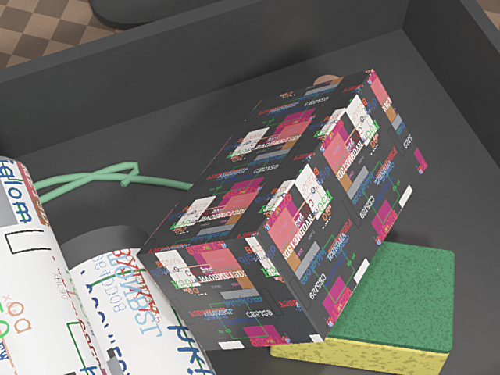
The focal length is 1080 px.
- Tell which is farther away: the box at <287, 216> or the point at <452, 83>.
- That would be the point at <452, 83>.
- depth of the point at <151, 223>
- 63 centimeters, roughly.
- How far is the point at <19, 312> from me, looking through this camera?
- The point at <19, 312> sits about 46 centimeters away.
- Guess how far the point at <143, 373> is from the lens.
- Around 50 centimeters.
